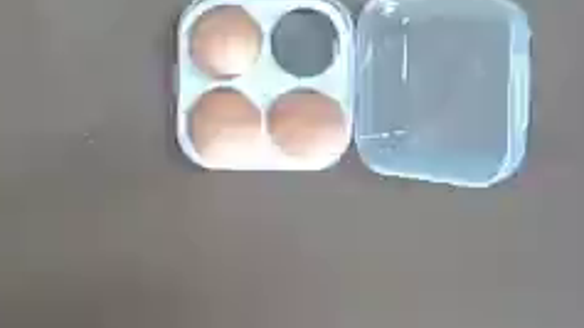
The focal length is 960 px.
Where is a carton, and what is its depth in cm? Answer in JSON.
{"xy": [351, 87], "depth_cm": 55.6}
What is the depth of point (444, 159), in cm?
51.4
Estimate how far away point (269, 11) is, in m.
0.554
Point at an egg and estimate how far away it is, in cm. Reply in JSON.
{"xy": [225, 40], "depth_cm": 54.6}
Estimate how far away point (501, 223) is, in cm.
58.5
